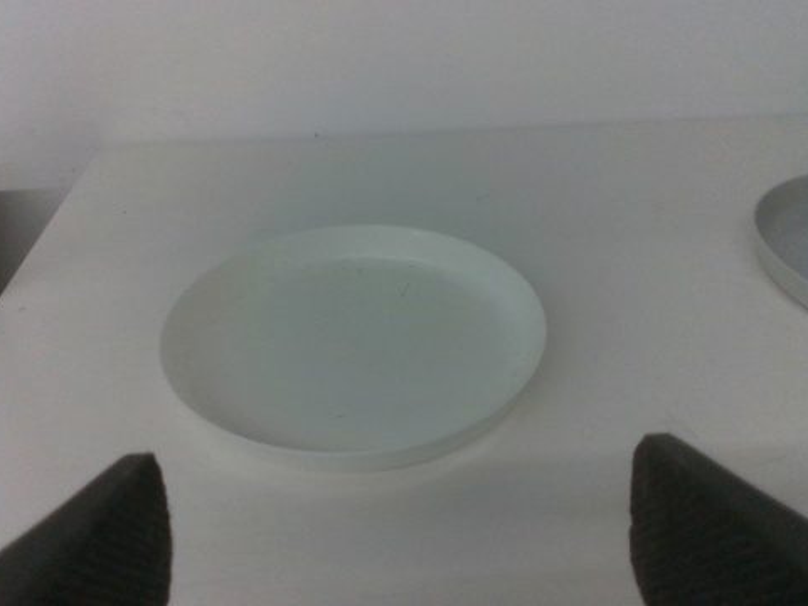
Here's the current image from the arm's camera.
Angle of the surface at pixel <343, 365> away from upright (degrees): 89
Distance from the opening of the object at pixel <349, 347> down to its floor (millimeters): 16
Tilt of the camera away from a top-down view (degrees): 57
